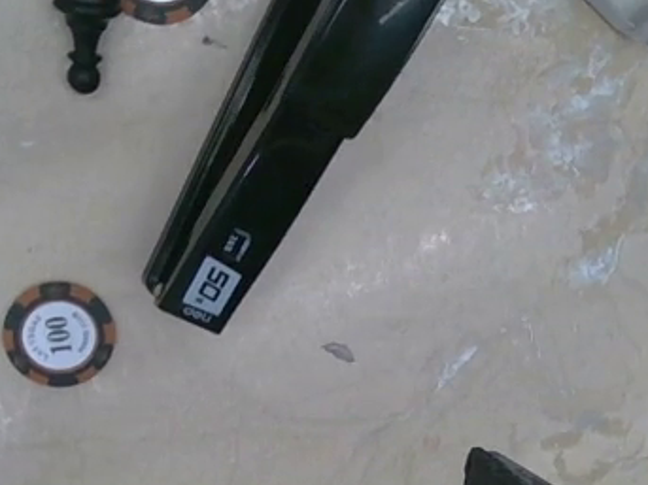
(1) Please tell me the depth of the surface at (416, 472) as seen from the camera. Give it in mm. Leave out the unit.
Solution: 341
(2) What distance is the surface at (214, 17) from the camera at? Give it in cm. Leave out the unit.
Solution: 28.1
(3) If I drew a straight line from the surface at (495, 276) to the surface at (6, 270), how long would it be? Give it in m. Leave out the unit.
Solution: 0.187
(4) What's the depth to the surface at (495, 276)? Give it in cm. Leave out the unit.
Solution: 33.0
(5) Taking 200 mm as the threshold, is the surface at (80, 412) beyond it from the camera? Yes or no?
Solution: yes
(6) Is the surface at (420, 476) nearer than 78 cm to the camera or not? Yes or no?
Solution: yes
